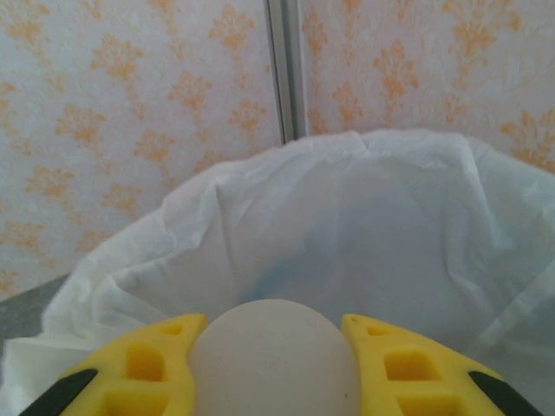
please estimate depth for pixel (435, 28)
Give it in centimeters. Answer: 24.7cm.
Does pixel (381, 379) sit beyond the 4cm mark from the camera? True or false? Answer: True.
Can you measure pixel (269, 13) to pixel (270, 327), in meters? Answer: 0.438m.
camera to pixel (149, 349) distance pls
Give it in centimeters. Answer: 7.1cm.
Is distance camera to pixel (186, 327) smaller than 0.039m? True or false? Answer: False.
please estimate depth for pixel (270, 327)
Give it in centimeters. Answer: 7.8cm.
